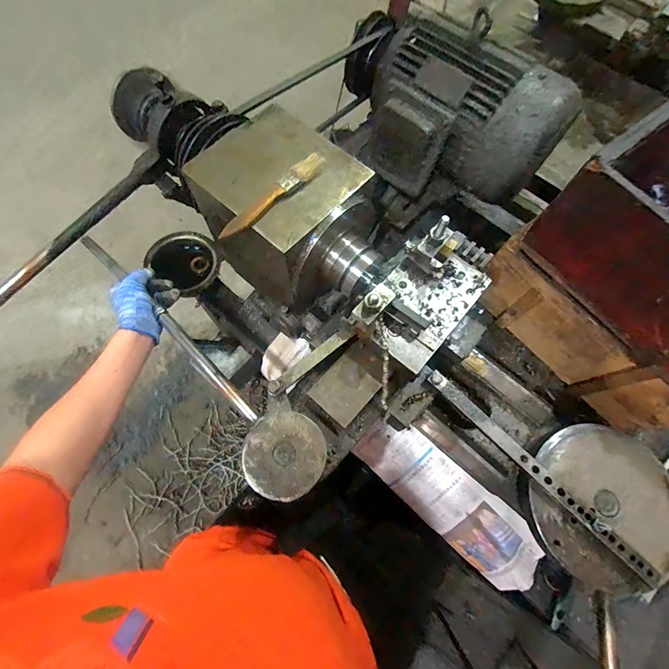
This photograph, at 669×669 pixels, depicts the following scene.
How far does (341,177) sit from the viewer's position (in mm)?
404

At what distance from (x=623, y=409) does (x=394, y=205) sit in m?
0.52

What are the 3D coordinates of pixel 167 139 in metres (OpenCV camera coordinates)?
(-0.241, -0.281, 0.496)

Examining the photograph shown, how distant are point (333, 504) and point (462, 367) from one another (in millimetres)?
330

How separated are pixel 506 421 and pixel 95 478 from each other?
52.02 inches

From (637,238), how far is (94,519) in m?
1.59

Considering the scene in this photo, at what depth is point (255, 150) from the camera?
0.42 m

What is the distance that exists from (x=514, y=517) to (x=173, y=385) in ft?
3.92

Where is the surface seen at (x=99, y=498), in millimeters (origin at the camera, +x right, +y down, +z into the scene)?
(-808, 564, 1183)

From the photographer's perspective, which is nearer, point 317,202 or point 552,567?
point 317,202

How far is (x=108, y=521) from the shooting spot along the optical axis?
1.20 m

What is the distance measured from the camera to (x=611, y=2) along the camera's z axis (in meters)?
0.84

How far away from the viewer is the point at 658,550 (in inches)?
16.04

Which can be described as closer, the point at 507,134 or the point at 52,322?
the point at 507,134

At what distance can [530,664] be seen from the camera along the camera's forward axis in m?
0.96

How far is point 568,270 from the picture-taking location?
0.49 metres

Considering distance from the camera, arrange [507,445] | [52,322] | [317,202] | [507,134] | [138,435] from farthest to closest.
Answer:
[52,322] > [138,435] > [507,134] > [507,445] > [317,202]

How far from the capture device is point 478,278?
1.549ft

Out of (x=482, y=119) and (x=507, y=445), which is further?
(x=482, y=119)

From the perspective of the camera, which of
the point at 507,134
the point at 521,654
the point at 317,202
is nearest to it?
the point at 317,202

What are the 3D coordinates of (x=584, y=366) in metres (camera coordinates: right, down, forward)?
(0.411, 0.053, 0.566)

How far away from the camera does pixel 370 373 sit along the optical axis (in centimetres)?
46.0

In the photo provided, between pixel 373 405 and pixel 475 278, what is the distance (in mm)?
222
